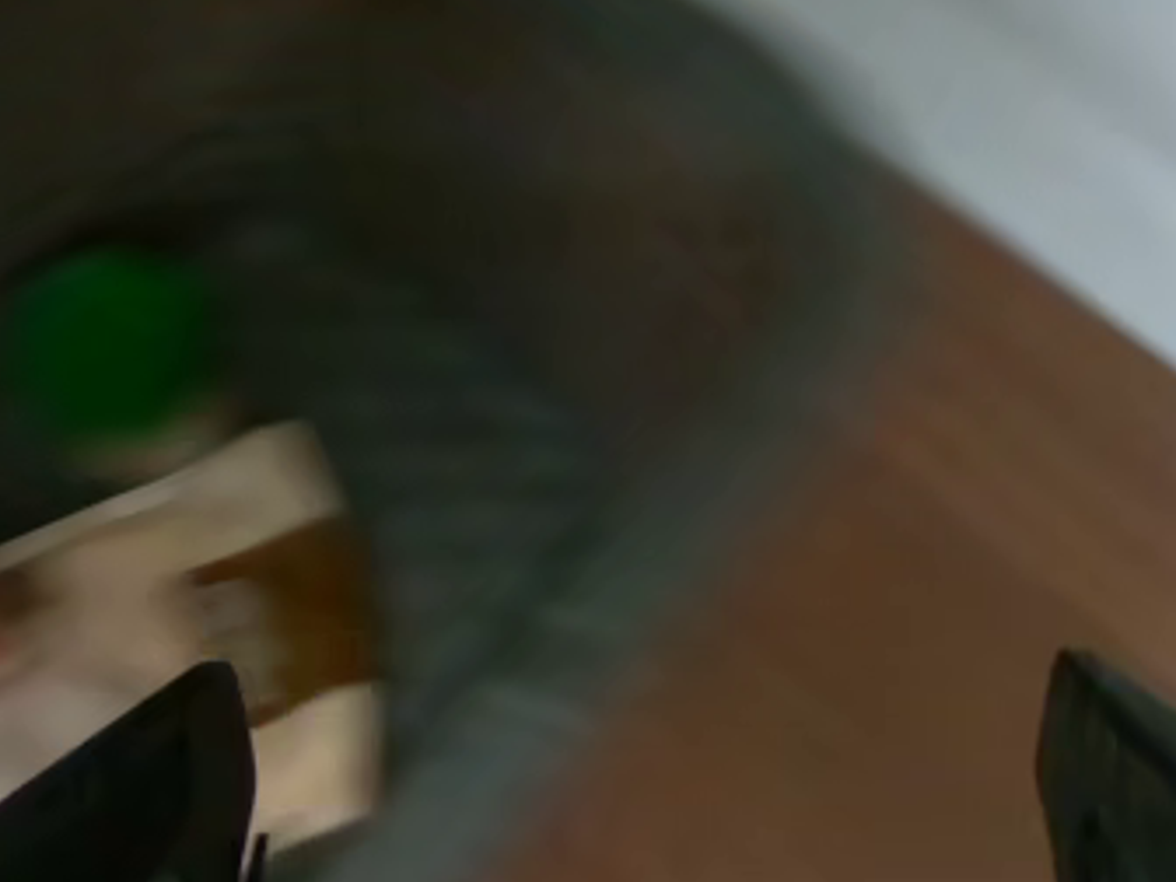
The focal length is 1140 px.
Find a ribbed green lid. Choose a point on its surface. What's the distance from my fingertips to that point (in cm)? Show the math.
Where the fingertips would meet: pixel (642, 720), depth ≈ 9.5 cm
Ribbed green lid: pixel (110, 327), depth ≈ 41.1 cm
Ahead = object depth - fingertip depth = 41.1 - 9.5 = 31.6 cm
Right of the fingertips ≈ -19.7 cm
Down from the fingertips ≈ -3.0 cm
Distance = √(ahead² + right² + down²) = √(31.6² + (-19.7)² + (-3.0)²) = 37.4 cm
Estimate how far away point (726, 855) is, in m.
0.479
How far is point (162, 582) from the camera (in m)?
0.446
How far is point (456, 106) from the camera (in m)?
0.389
